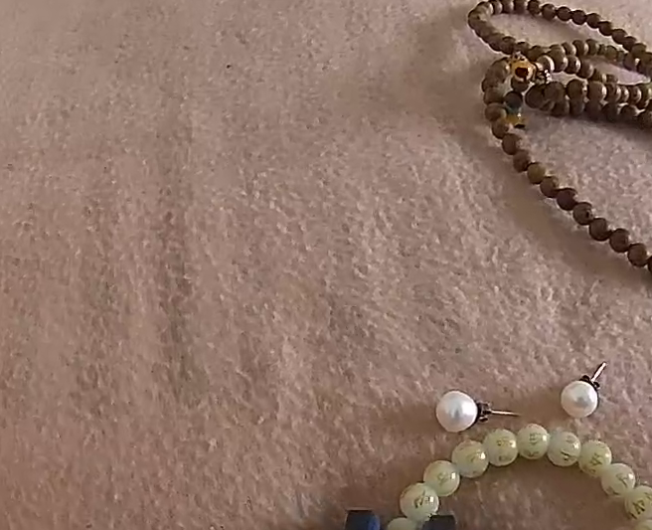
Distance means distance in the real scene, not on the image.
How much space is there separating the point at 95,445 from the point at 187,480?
24mm

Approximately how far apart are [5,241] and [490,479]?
0.146m

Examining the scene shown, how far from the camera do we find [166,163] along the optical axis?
0.578ft

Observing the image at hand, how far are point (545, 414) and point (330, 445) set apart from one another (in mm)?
50

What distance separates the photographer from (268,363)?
0.455 feet

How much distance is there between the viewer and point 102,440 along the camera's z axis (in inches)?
5.03

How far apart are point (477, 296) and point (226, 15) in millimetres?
152

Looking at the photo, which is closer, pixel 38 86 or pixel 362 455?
pixel 362 455

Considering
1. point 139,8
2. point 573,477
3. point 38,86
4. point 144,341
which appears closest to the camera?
point 573,477

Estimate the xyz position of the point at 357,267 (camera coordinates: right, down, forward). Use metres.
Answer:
(0.008, 0.001, 0.154)

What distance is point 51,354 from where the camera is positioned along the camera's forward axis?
5.54 inches

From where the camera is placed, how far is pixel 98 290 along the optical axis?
0.151 m

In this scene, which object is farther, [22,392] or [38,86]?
[38,86]

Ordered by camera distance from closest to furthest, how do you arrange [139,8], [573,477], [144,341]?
1. [573,477]
2. [144,341]
3. [139,8]

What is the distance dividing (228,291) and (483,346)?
0.063m

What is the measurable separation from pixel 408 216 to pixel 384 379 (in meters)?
0.049

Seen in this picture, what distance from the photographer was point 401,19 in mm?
223

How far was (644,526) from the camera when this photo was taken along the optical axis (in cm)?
11.3

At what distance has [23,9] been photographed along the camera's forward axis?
0.242 m

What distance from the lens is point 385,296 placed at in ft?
0.489

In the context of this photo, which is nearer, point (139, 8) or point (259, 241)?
point (259, 241)

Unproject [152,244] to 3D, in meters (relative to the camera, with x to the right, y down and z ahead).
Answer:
(-0.046, -0.007, 0.159)

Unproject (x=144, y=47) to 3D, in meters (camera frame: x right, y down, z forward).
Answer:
(-0.069, -0.083, 0.214)
